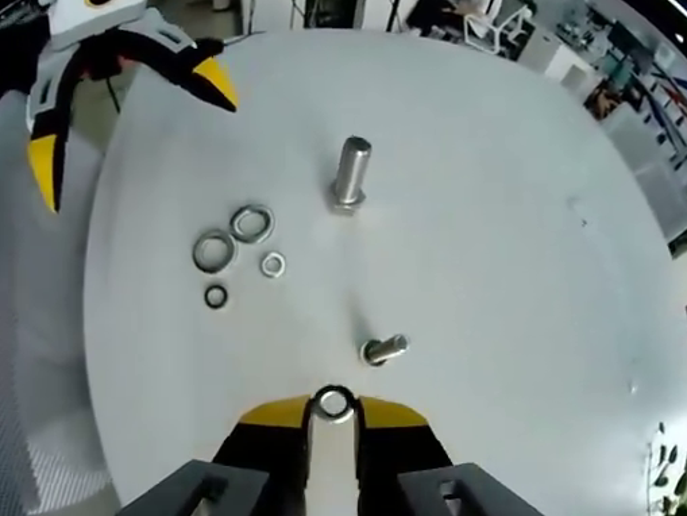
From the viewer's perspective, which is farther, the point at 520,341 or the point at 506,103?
the point at 506,103

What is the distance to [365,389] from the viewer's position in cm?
17.8

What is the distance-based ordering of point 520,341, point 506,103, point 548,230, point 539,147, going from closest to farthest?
point 520,341
point 548,230
point 539,147
point 506,103

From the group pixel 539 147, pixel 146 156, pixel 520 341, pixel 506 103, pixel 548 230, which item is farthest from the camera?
pixel 506 103

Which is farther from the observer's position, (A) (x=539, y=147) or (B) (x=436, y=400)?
(A) (x=539, y=147)

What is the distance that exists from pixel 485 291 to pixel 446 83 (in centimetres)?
34.2

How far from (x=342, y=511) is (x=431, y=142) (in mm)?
352

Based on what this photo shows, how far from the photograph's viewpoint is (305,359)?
181 mm

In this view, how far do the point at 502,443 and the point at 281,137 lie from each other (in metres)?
0.344

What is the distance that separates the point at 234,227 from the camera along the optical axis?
0.692 ft

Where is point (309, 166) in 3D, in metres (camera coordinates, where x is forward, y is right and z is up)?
(0.249, -0.030, 0.083)

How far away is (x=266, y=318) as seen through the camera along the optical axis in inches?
7.42

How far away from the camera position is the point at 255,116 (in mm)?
271

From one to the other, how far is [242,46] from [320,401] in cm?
49.4

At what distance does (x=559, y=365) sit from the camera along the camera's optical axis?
207 mm

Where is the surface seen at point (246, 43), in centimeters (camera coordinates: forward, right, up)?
(35.5, -15.1, 35.8)

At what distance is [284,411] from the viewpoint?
0.088 m

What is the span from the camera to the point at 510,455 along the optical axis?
16.7cm

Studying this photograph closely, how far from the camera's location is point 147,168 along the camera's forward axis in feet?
0.742

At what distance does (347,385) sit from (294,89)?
1.050 feet

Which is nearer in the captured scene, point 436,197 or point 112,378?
point 112,378

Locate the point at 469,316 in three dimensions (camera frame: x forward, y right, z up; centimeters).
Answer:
(21.2, 10.2, -4.6)

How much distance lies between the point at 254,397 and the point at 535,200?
0.360m
